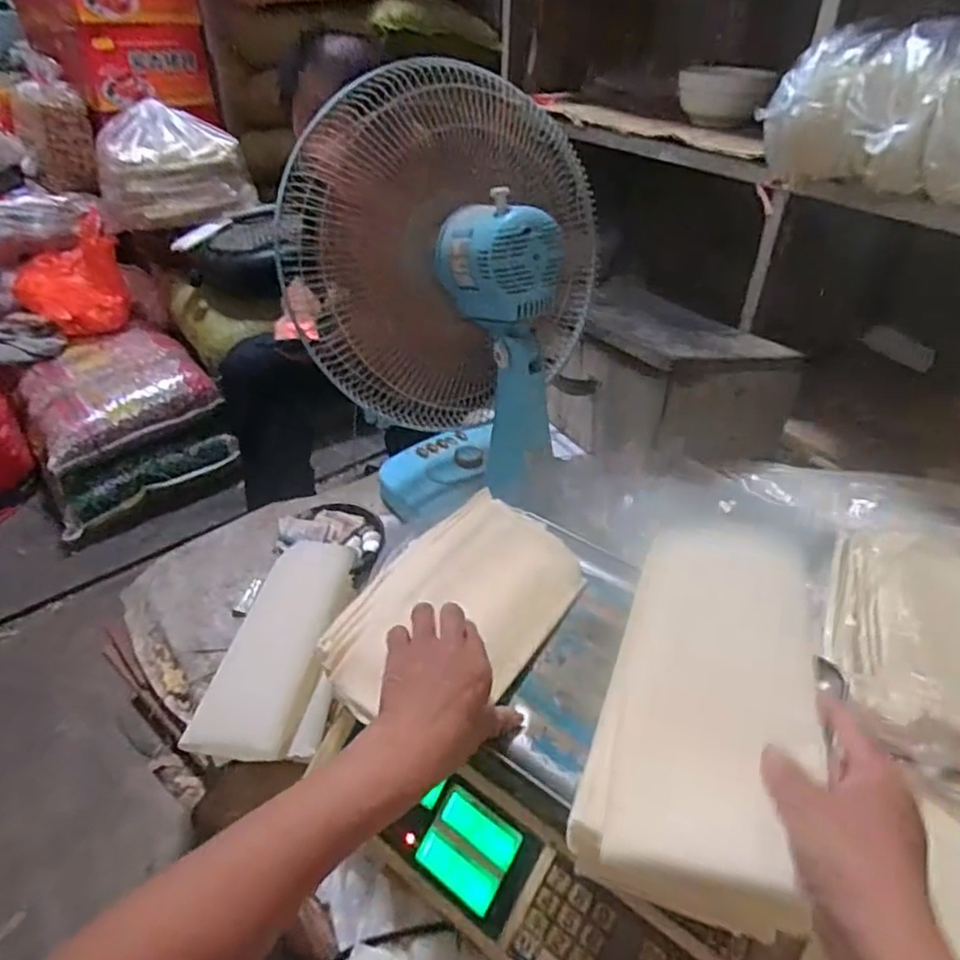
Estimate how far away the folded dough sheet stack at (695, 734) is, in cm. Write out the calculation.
Endpoints: (724, 528), (684, 917)
True size ≈ 26.8 cm
Apparent size = √((724 - 684)² + (917 - 528)²) = 391 px
Focal length ≈ 640 px
Depth = focal length · true size / apparent size = 640 · 26.8 / 391 = 43.9 cm
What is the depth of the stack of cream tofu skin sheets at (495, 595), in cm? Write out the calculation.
Endpoints: (543, 525), (358, 719)
True size ≈ 23.3 cm
Apparent size = √((543 - 358)² + (719 - 525)²) = 268 px
Depth = focal length · true size / apparent size = 640 · 23.3 / 268 = 55.6 cm
